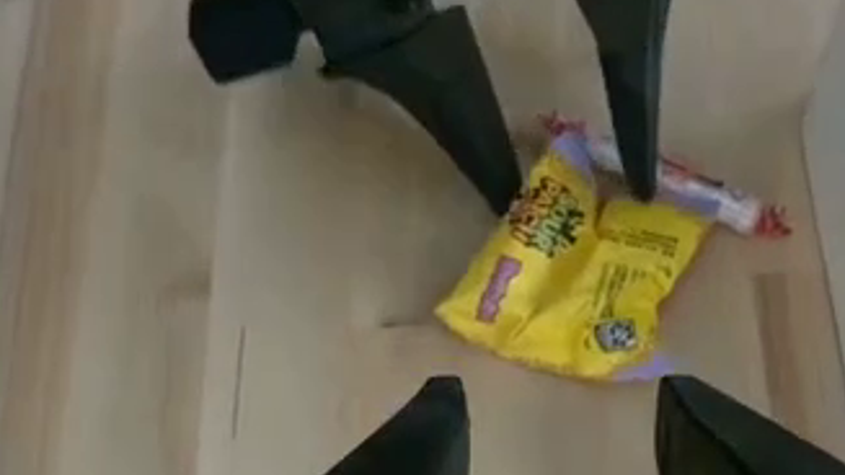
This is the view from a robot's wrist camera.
Is the yellow wrapper farther from the left or right edge of the photo?
(A) right
(B) left

(B) left

Pulling the yellow wrapper toward the side edge of the photo it's closest to: right or left?
(A) left
(B) right

(B) right

